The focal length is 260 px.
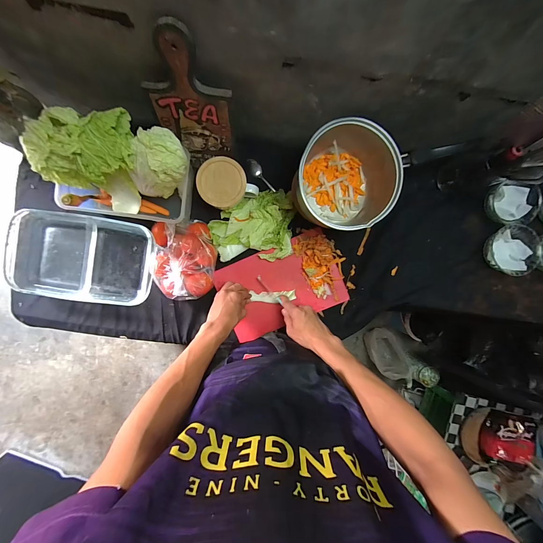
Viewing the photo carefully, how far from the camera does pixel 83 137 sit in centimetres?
41.1

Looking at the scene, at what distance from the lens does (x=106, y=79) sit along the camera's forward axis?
457mm

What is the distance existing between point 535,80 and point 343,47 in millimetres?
270

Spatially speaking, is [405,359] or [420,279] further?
[405,359]

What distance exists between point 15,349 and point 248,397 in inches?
56.44

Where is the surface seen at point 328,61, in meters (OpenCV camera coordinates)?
(0.081, -0.298, 0.376)

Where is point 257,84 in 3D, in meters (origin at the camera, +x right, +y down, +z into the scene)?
(-0.024, -0.310, 0.440)

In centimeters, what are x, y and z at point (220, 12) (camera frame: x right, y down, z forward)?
(-6.1, -31.3, 32.0)

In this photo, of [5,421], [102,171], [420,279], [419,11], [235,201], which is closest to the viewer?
[419,11]

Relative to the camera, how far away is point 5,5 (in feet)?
1.107

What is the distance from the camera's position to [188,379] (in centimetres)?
39.8

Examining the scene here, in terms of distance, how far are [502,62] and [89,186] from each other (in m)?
0.693

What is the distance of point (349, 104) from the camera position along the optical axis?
1.538 ft

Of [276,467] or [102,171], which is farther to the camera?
[102,171]

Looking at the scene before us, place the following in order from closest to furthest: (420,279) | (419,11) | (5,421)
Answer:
(419,11)
(420,279)
(5,421)

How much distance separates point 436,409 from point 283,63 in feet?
4.698

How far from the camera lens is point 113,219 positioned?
1.908 feet

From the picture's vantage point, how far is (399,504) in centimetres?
26.6

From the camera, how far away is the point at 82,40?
0.383 metres

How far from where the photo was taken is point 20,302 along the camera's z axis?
22.64 inches

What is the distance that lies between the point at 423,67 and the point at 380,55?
0.066 metres

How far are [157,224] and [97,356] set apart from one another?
1.026 metres

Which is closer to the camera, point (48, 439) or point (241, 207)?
point (241, 207)
